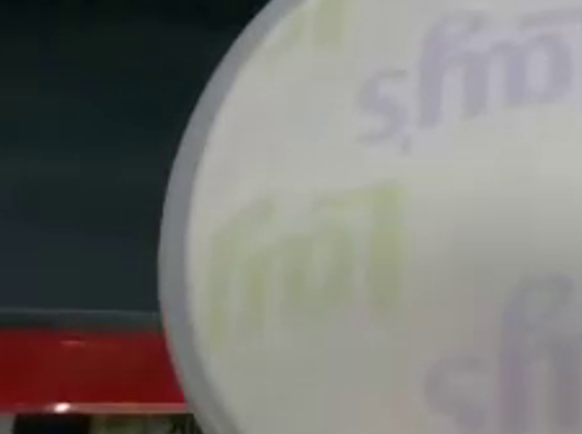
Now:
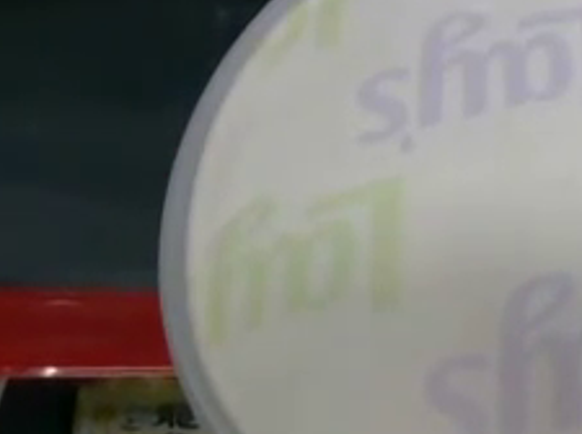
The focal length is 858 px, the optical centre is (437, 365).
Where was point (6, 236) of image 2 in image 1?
[31, 276]
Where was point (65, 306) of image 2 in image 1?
[87, 346]
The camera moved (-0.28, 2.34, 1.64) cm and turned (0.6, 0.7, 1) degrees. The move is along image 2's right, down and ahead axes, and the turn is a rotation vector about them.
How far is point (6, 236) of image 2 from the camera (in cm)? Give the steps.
Same point in image 1: (31, 276)
Lens distortion: small
Without the rotation = (31, 276) rotated by (-0.6, -0.7, -1) degrees = (17, 292)
Parallax in y = 292 - 236 = 56 px
Pixels from centre = 292 - 365 = -73 px
Depth = (focal length · move down - pixels from centre · move ahead) / parallax = (858 · 2.34 - (-73) · 1.64) / 56 = (2007.72 - (-119.72)) / 56 = 2127.44 / 56 = 38.0 cm
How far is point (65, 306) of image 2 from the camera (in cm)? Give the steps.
Same point in image 1: (87, 346)
Lens distortion: small
Without the rotation = (87, 346) rotated by (-0.6, -0.7, -1) degrees = (75, 361)
Parallax in y = 361 - 306 = 55 px
Pixels from centre = 361 - 365 = -4 px
Depth = (focal length · move down - pixels from centre · move ahead) / parallax = (858 · 2.34 - (-4) · 1.64) / 55 = (2007.72 - (-6.56)) / 55 = 2014.28 / 55 = 36.6 cm
